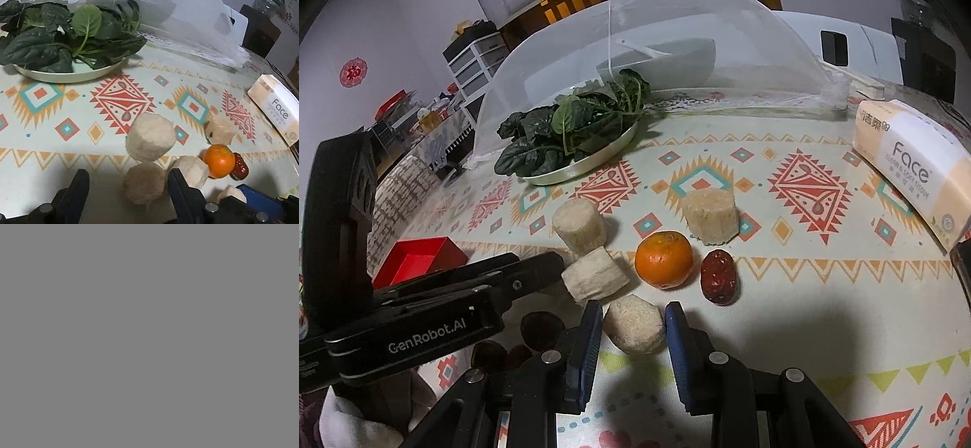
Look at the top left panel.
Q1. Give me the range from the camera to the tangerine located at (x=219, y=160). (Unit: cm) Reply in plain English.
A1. The tangerine located at (x=219, y=160) appears at a camera distance of 14.4 cm.

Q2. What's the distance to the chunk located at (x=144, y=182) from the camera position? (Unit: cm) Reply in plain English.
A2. The camera is separated from the chunk located at (x=144, y=182) by 12.1 cm.

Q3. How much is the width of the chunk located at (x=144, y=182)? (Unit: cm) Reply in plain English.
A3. A gripper closing on the chunk located at (x=144, y=182) needs an opening of about 3.0 cm.

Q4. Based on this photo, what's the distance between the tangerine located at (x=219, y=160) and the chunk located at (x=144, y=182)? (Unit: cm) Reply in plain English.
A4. Measured in 3D, the distance from the tangerine located at (x=219, y=160) to the chunk located at (x=144, y=182) is 7.4 cm.

